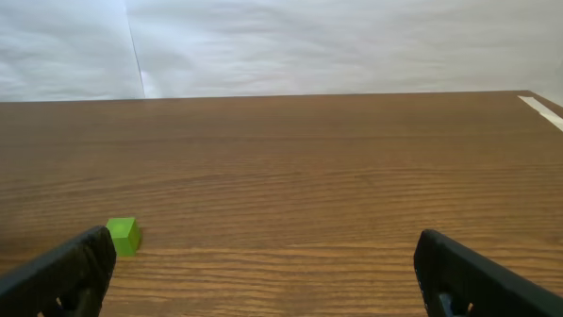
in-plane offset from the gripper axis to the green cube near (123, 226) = Left 141 mm, down 137 mm
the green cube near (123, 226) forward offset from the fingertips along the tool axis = 156 mm
